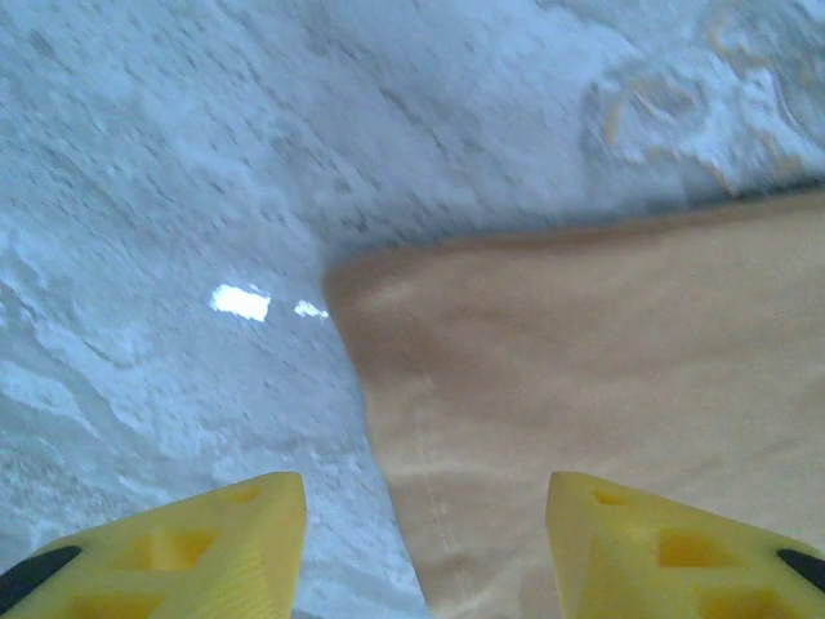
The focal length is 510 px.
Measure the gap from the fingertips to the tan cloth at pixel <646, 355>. roughly 0.081 m
